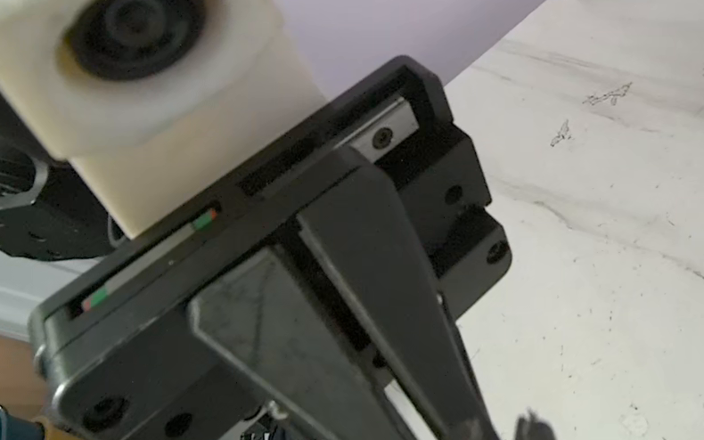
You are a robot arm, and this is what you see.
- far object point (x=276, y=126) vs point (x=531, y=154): point (x=531, y=154)
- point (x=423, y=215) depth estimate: 16.3 cm
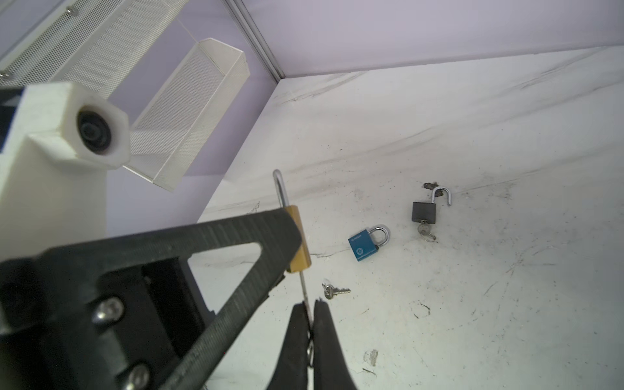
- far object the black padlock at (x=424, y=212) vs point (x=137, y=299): the black padlock at (x=424, y=212)
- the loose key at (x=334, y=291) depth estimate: 35.0 cm
